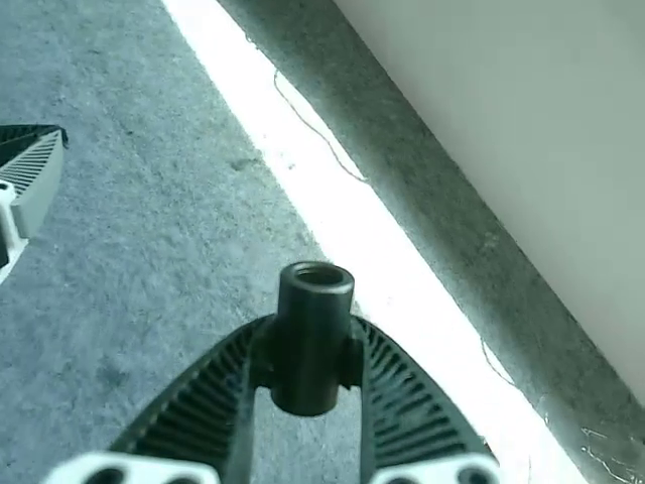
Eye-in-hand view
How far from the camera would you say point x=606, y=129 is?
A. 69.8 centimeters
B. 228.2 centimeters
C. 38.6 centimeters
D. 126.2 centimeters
C
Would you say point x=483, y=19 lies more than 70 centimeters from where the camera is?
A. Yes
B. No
B
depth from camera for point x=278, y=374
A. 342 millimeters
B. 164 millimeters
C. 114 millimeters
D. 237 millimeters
C
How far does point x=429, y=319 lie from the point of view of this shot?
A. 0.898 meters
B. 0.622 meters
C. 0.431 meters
C
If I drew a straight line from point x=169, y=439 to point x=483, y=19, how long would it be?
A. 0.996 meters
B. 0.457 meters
B
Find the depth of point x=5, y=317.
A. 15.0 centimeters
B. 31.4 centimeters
B
